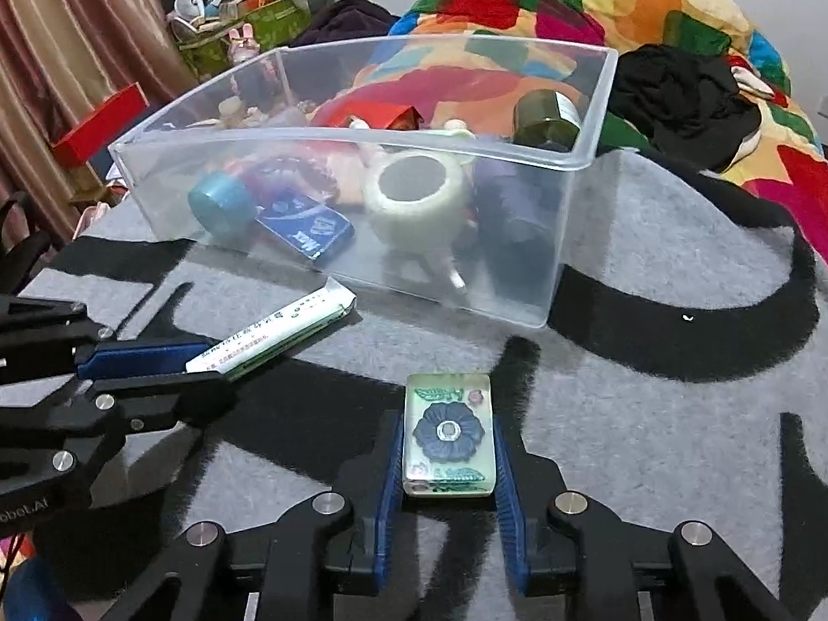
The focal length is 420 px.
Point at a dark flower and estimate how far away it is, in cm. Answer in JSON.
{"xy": [449, 433], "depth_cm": 11.3}
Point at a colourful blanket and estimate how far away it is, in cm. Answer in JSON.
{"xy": [621, 4], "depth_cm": 55.7}
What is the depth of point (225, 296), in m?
0.181
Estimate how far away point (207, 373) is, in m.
0.130
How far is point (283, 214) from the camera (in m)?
0.157
